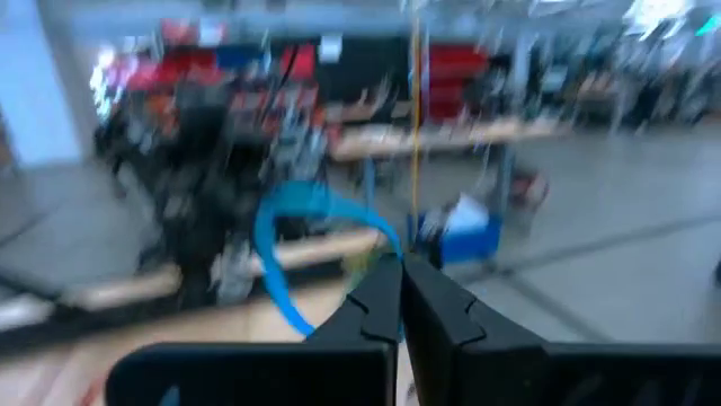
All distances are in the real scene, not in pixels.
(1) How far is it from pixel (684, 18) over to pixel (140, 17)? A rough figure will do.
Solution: around 6.9 m
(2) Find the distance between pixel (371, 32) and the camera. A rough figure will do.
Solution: around 4.4 m
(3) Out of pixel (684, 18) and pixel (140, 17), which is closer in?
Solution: pixel (140, 17)
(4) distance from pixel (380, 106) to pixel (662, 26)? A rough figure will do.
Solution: around 4.4 m
